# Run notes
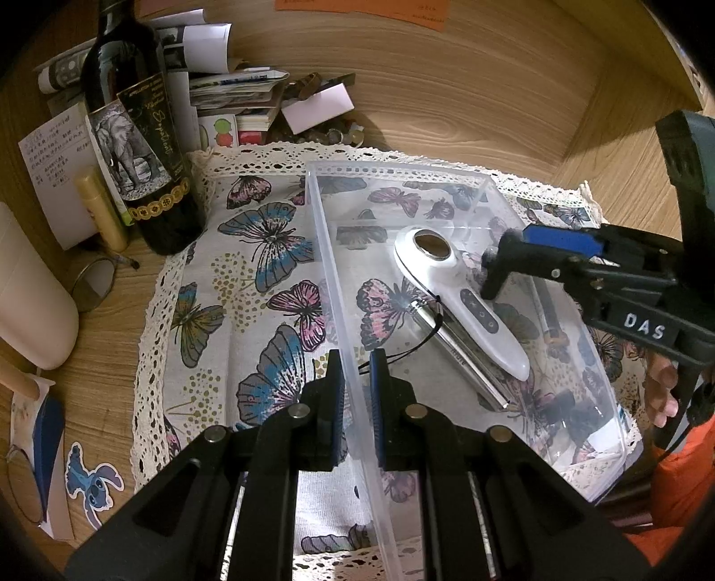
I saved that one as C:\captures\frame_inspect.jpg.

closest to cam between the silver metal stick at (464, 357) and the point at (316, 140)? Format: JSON {"answer": "silver metal stick at (464, 357)"}
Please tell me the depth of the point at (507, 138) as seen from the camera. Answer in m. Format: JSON {"answer_m": 0.36}
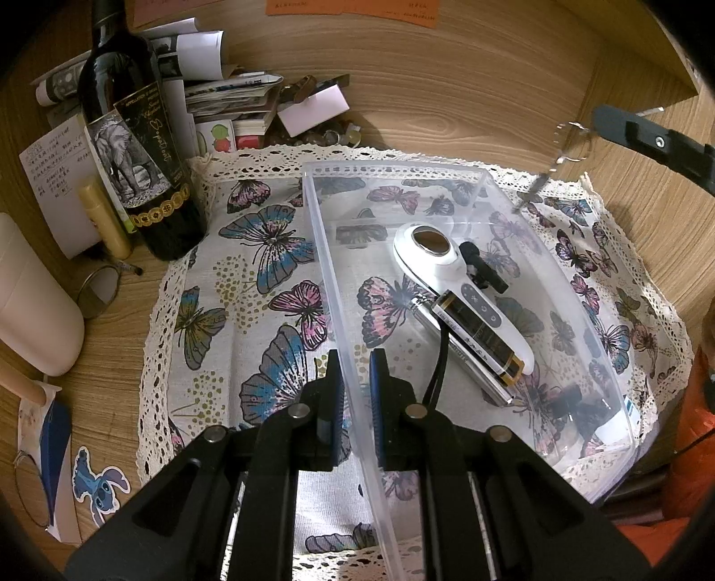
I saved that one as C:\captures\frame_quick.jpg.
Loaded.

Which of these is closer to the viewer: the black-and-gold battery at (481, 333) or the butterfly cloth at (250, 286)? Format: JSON {"answer": "black-and-gold battery"}
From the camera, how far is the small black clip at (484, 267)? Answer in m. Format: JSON {"answer_m": 0.22}
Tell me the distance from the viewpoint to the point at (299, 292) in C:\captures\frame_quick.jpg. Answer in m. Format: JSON {"answer_m": 0.20}
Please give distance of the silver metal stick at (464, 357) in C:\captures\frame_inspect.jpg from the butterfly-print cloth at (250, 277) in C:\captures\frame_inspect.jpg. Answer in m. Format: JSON {"answer_m": 0.17}
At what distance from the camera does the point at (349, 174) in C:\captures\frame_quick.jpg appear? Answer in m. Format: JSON {"answer_m": 0.19}
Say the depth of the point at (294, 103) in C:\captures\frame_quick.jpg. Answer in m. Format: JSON {"answer_m": 0.23}
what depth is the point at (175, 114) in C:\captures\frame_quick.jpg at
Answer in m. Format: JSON {"answer_m": 0.16}
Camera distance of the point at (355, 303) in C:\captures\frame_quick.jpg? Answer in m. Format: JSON {"answer_m": 0.20}
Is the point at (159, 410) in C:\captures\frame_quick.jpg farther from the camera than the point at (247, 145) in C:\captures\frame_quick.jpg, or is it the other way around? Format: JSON {"answer": "point at (247, 145) in C:\\captures\\frame_quick.jpg"}
